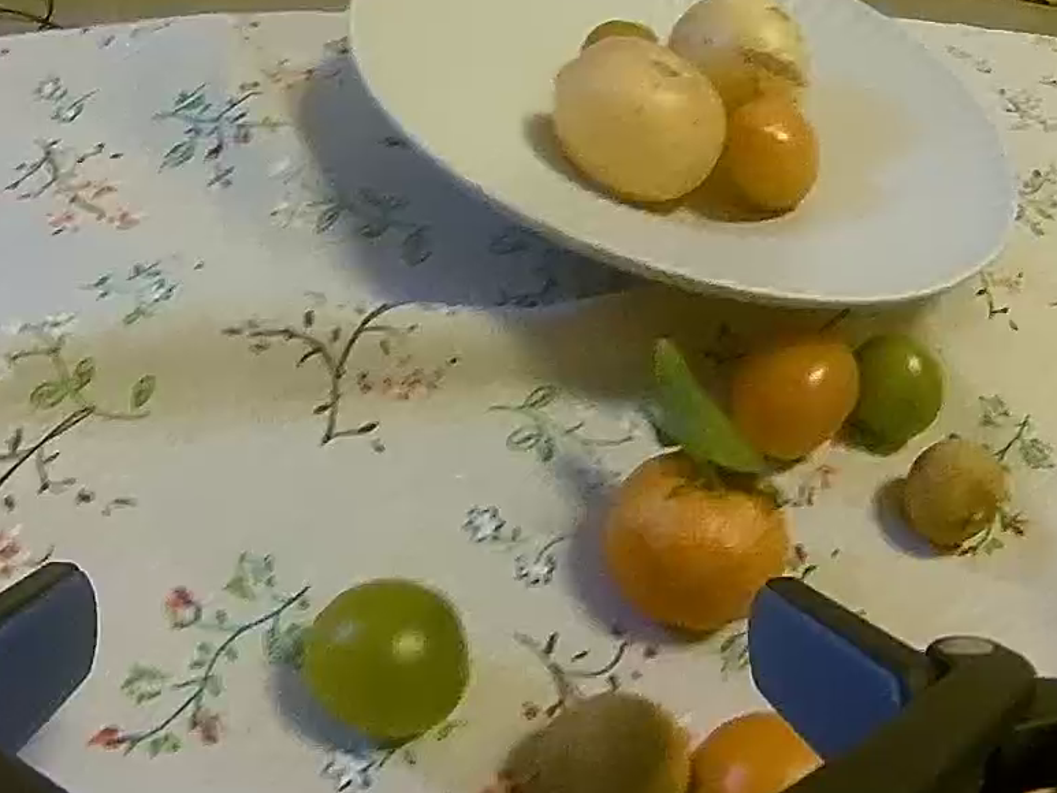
Is the green fruit located at <382, 652> more than 5 cm in width?
No
Tell me the distance from the camera to the white plate. I need it in cm. Reply in plain English.
Roughly 32.2 cm.
Depth reading at the flowered cloth, in cm? Reply in plain English.
Roughly 23.3 cm.
Guess how far the green fruit located at <382, 652> is from the lens. I need it in cm. Reply in plain English.
17.2 cm.
I need the actual distance from the flowered cloth located at <146, 306> to the green fruit located at <382, 652>, not the on-screen one. I need it in cm. Reply in plain English.
About 10.4 cm apart.
